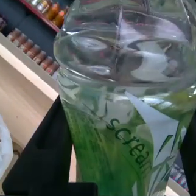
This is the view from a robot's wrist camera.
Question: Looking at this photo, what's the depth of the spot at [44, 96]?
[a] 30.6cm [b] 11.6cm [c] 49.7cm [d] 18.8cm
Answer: [c]

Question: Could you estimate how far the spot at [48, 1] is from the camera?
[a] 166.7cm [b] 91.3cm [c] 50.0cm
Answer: [a]

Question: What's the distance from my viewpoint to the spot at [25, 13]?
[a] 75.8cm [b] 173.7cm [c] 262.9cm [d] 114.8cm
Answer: [b]

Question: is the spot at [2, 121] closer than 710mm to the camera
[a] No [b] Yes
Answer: [b]

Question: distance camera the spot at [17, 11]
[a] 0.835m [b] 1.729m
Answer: [b]

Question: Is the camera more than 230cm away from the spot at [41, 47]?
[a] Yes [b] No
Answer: [b]

